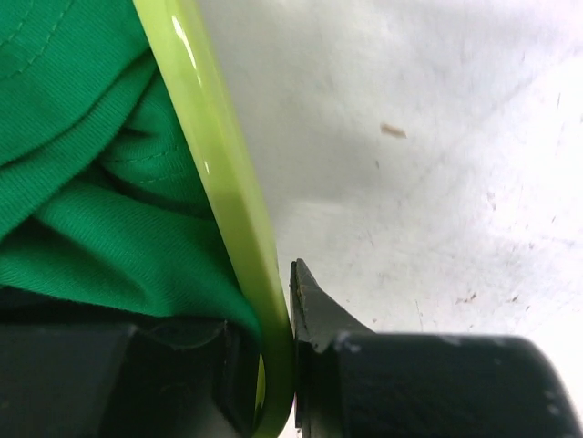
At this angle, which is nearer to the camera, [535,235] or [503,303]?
[535,235]

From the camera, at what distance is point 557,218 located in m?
0.181

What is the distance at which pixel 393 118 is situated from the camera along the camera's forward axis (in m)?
0.164

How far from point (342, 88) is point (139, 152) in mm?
92

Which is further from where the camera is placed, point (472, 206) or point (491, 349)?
point (472, 206)

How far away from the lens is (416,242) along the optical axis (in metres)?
0.194

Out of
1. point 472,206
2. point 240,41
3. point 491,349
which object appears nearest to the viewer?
point 491,349

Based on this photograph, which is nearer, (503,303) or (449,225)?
(449,225)

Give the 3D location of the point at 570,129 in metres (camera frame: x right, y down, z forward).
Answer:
(0.128, -0.043, 0.161)

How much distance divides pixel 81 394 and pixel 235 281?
69mm

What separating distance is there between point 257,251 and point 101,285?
4.6 cm

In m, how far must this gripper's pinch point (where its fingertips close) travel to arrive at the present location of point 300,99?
0.076

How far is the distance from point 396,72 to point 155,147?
0.349 feet

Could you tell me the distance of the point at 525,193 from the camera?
0.177 metres

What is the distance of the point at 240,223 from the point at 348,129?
3.87 inches

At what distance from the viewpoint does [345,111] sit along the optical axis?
0.164 metres

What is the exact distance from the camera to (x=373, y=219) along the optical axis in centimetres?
19.0

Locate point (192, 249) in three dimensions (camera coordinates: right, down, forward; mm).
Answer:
(-27, 7, 100)

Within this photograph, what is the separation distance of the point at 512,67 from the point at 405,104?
0.045m

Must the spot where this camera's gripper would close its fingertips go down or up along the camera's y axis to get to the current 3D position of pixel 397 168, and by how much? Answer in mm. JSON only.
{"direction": "up", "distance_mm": 44}

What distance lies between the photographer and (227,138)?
8.4cm

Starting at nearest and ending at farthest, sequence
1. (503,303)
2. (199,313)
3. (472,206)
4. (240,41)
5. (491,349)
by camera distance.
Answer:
(491,349) → (199,313) → (240,41) → (472,206) → (503,303)

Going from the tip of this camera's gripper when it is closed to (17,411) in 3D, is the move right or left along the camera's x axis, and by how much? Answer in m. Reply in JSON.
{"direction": "left", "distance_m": 0.017}

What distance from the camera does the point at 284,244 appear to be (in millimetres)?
201

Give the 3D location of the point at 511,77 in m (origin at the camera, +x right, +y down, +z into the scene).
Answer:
(0.095, -0.063, 0.152)

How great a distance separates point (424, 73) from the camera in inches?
6.08

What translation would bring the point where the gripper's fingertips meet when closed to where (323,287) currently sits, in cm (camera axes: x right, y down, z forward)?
(2.5, 2.1, 6.4)
